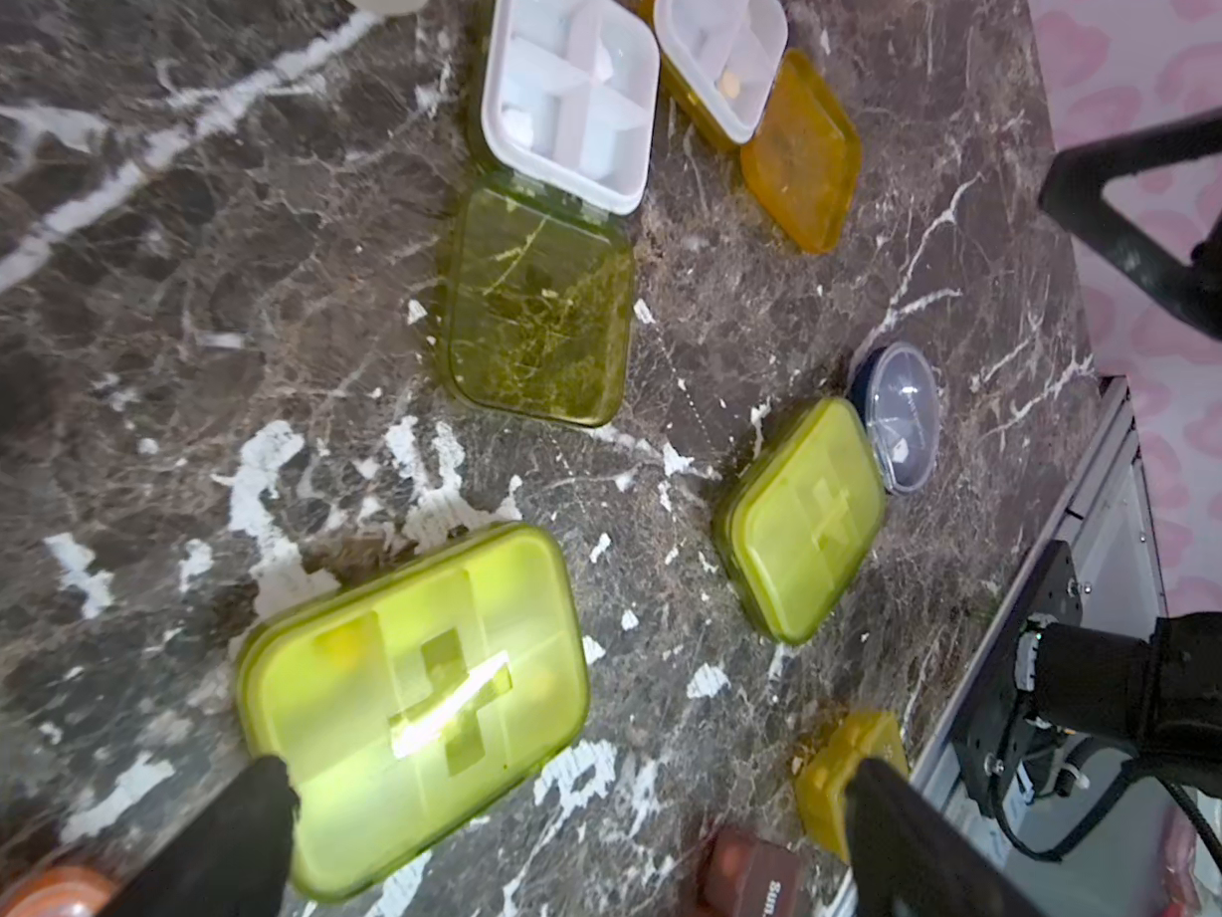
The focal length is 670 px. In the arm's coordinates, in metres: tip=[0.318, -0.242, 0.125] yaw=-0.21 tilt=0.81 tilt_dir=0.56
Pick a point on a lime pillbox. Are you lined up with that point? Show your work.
Lime pillbox: at (422, 695)
Spot straight below the gripper: (343, 643)
Gap right in the image ≈ 0.021 m
Gap up in the image ≈ -0.016 m
Image right, in the arm's axes = (cos(yaw), sin(yaw)) = (cos(-0.21), sin(-0.21)) = (0.978, -0.208)
Image up, in the arm's axes = (-sin(yaw), cos(yaw)) = (0.208, 0.978)
Move = gap right * image right + gap up * image up = 0.021 * (0.978, -0.208) + (-0.016) * (0.208, 0.978) = (0.017, -0.020) m
Target = tip + move = (0.318, -0.242) + (0.017, -0.020) = (0.335, -0.262) m
Distance to move = sqrt(0.017^2 + (-0.020)^2) = 0.026 m
Lined up (within 0.02 m)? 0.026 >= 0.02, so no
